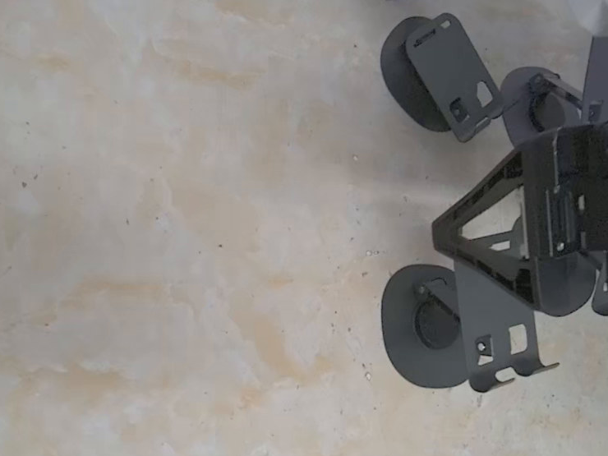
| camera depth of pixel [255, 292] (cm) | 34.0 |
| lens-to-pixel [306, 403] distance (cm) | 33.3 |
| distance camera to pixel [301, 449] (cm) | 32.2 |
| pixel [170, 44] depth estimate (cm) | 36.5 |
